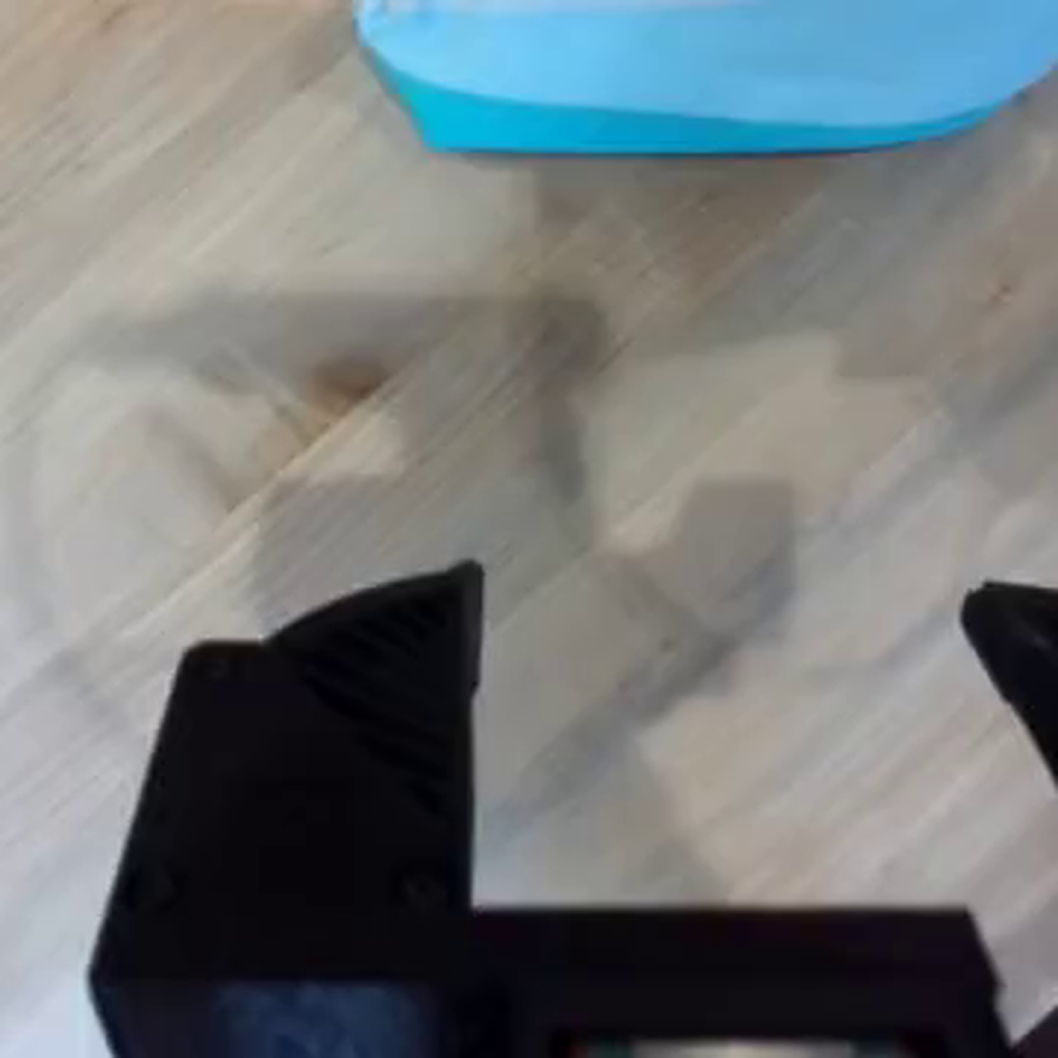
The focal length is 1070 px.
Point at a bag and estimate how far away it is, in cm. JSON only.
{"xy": [733, 72], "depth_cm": 33.1}
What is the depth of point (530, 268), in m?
0.376
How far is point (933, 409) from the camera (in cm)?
39.9
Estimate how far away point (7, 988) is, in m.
0.369
